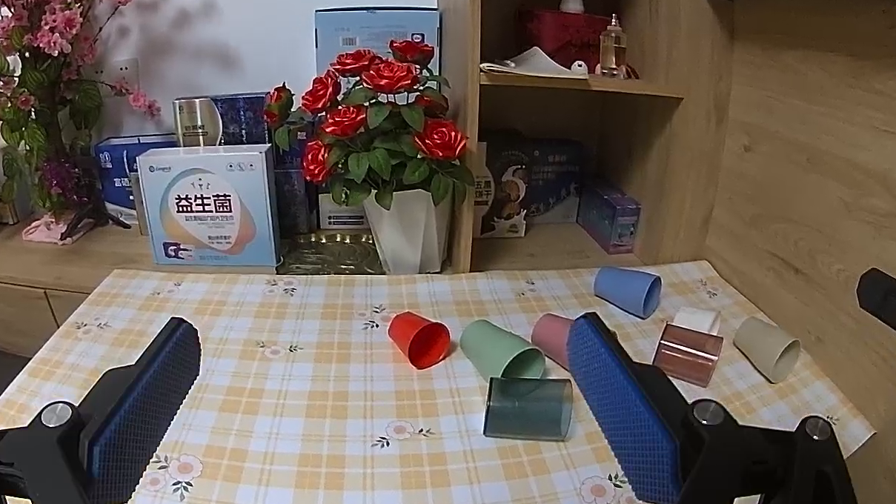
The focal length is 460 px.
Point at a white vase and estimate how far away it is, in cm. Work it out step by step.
Location: (410, 234)
Opposite edges: (372, 231), (447, 231)
Size in pixels = 447 - 372 = 75 px
True size ≈ 13.4 cm
Depth = focal length · true size / size in pixels = 460 · 13.4 / 75 = 82.2 cm
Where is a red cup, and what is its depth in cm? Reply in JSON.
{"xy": [422, 342], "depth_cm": 58.6}
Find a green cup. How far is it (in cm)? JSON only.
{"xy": [493, 348], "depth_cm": 51.2}
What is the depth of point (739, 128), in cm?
67.6
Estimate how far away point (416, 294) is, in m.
0.743
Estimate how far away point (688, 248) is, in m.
0.797
